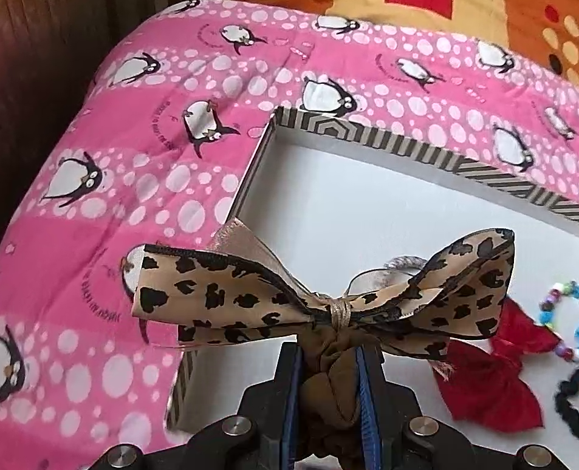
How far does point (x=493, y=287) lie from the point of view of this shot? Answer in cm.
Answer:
13.3 cm.
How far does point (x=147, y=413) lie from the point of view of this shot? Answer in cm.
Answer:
17.6 cm.
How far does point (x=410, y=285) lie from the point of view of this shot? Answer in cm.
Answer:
13.1 cm.
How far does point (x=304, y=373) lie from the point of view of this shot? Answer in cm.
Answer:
11.7 cm.
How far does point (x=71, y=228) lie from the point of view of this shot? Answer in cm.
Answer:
22.5 cm.
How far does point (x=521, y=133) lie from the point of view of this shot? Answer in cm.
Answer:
33.7 cm.
